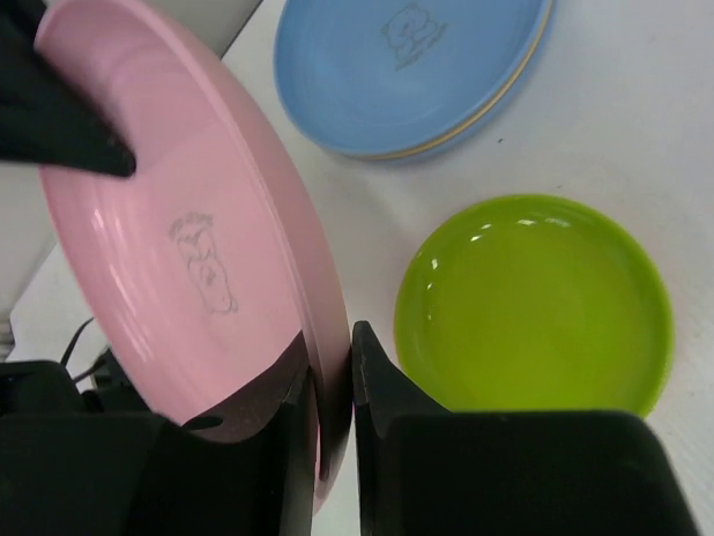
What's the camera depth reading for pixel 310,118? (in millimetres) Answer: 336
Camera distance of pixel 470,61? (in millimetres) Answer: 294
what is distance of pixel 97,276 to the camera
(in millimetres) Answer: 231
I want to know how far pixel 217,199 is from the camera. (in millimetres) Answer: 179
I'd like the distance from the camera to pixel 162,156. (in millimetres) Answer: 188
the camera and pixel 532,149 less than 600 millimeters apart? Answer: yes
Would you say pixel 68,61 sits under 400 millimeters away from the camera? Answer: yes
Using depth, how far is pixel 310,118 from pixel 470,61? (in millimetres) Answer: 118
